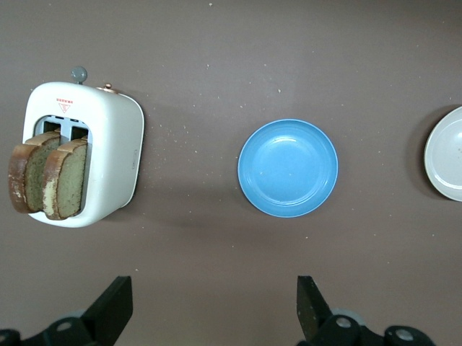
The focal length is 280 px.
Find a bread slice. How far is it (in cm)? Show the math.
Position in the image: (27, 160)
Edge pixels: (18, 211), (38, 135)
Apparent span = sqrt((38 - 18)^2 + (211 - 135)^2) = 79 px
Real span ≈ 10.6 cm
Depth = focal length * real span / apparent span = 280 * 10.6 / 79 = 37.6 cm
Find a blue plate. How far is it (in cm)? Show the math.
Position in the image: (287, 166)
Edge pixels: (237, 168), (337, 168)
Apparent span = 337 - 237 = 100 px
Real span ≈ 19.9 cm
Depth = focal length * real span / apparent span = 280 * 19.9 / 100 = 55.7 cm
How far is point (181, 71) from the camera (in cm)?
54.9
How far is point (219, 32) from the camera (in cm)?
53.7
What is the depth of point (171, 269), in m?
0.62
